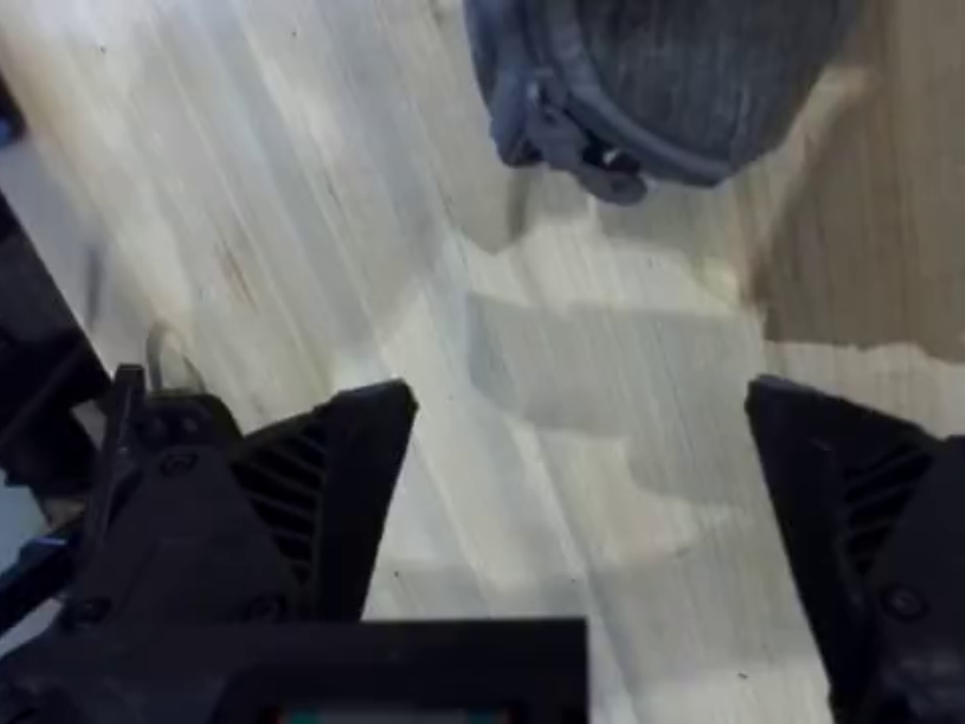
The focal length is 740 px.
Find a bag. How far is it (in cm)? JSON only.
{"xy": [640, 89], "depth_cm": 13.5}
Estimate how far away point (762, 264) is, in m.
0.213
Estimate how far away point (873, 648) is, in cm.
11.7
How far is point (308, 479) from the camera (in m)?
0.166
